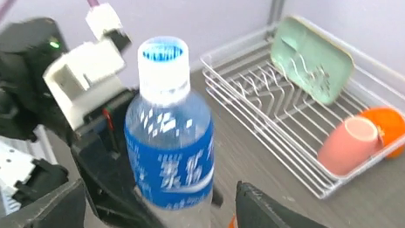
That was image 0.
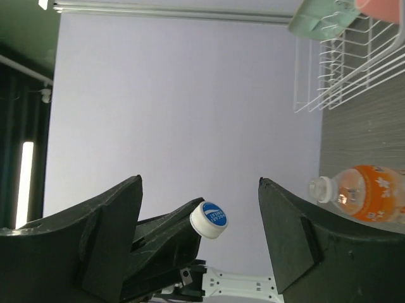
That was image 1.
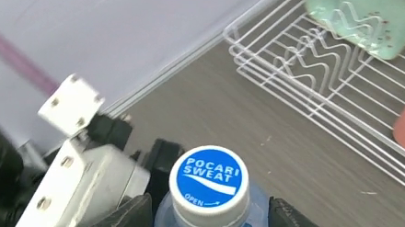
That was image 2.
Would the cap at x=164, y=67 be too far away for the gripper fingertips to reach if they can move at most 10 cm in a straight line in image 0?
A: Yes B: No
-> B
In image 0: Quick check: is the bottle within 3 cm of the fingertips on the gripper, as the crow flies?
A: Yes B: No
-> B
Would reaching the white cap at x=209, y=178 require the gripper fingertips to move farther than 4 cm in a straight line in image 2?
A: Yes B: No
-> B
